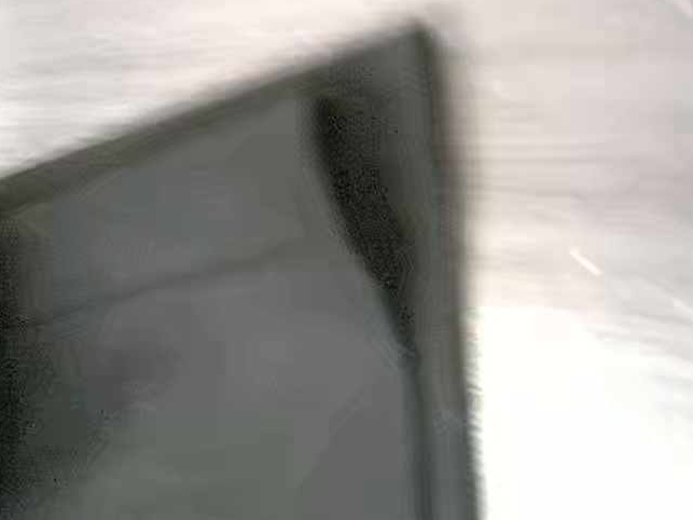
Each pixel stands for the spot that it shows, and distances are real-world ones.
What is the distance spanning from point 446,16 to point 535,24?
0.023 meters

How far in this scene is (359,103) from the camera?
0.205m

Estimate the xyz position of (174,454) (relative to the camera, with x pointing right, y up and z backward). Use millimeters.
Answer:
(-53, -54, -217)

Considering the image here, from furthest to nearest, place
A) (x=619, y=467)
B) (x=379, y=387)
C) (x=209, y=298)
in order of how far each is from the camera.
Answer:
(x=209, y=298)
(x=379, y=387)
(x=619, y=467)

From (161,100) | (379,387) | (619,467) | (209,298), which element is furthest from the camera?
(161,100)

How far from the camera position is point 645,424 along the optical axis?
17.1 centimetres

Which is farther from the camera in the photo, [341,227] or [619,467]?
[341,227]

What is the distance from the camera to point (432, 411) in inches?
7.54

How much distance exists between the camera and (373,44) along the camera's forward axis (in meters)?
0.206

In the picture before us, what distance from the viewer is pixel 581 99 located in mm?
182

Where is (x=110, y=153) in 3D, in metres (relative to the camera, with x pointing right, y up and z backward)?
(-0.087, 0.036, -0.251)

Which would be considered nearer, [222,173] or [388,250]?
[388,250]

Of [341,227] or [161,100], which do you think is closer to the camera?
[341,227]

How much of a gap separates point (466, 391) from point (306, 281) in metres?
0.049

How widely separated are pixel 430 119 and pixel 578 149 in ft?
0.120

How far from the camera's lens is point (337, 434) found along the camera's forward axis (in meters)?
0.199

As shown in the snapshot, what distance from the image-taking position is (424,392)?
7.57 inches

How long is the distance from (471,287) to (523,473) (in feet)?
0.134

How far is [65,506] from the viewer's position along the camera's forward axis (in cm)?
23.1

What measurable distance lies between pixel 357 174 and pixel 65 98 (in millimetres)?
139

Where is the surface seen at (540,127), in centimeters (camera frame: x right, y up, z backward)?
(4.4, 3.0, -18.5)

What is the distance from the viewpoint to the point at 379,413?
19.6 cm

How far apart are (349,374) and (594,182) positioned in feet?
0.242
